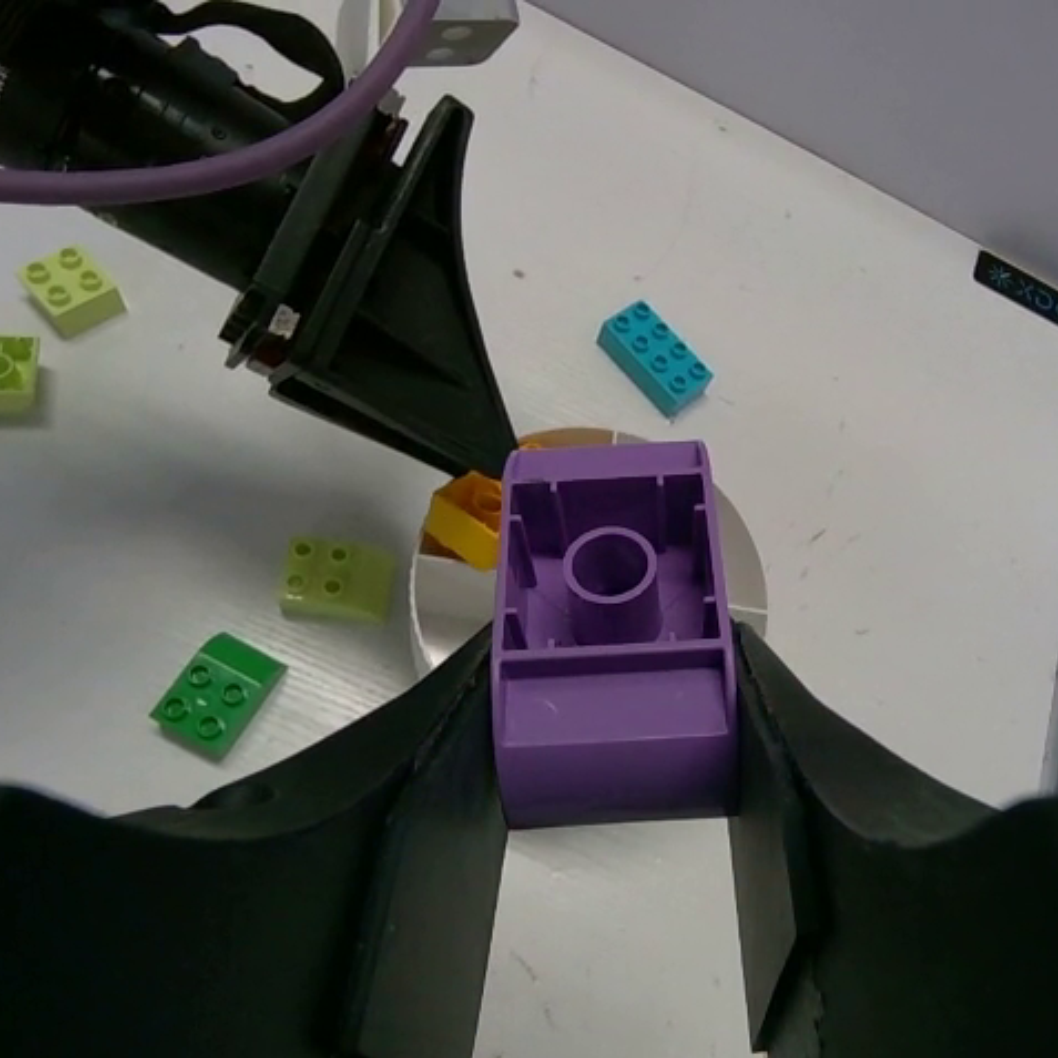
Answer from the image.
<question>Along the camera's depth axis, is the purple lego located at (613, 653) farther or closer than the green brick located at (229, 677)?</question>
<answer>Closer.</answer>
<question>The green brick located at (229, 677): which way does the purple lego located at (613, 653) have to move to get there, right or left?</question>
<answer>Left.</answer>
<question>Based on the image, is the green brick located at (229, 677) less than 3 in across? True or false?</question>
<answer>True.</answer>
